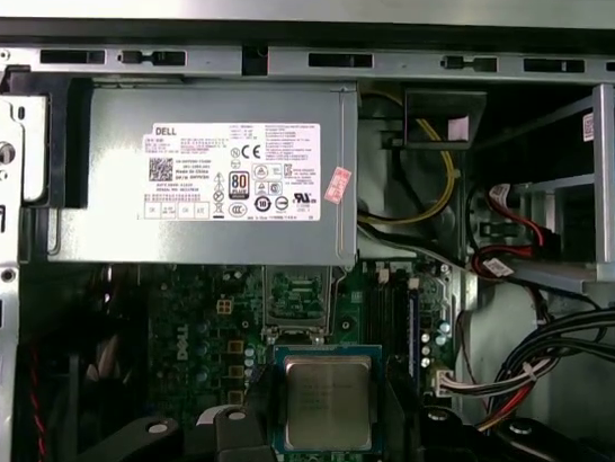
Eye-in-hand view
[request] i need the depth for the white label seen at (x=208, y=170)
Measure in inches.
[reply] 7.6 inches
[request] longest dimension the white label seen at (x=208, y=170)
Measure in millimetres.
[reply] 75 millimetres
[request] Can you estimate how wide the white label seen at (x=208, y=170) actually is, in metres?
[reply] 0.042 metres
